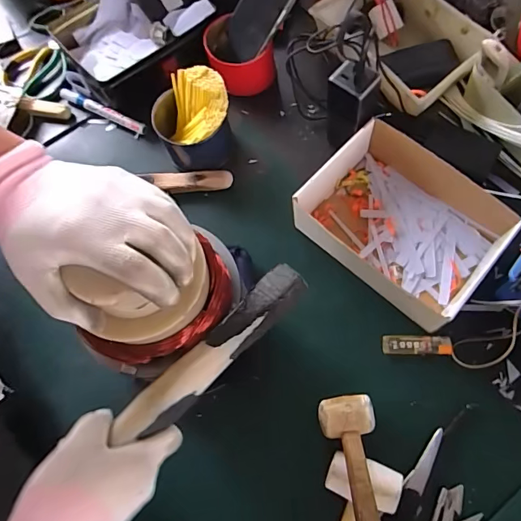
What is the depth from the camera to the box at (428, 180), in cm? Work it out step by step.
Edges: (325, 163), (482, 280)
Real size parallel to the image plane ≈ 26.2 cm
Size in the image = √((482 - 325)² + (280 - 163)²) = 196 px
Focal length ≈ 410 px
Depth = focal length · real size / size in the image = 410 · 26.2 / 196 = 54.8 cm
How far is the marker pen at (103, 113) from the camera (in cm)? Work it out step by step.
Edges: (60, 91), (143, 133)
Real size parallel to the image plane ≈ 14.3 cm
Size in the image = √((143 - 60)² + (133 - 91)²) = 93 px
Depth = focal length · real size / size in the image = 410 · 14.3 / 93 = 63.0 cm
